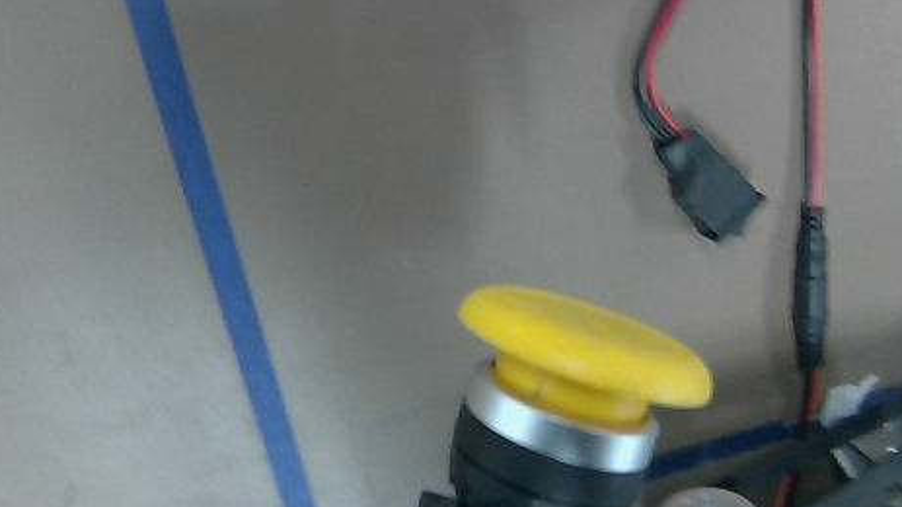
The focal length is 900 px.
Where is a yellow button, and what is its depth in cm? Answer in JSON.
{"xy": [575, 361], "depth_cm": 14.0}
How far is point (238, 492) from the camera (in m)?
0.30
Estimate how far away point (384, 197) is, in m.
0.27
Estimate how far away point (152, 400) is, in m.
0.28
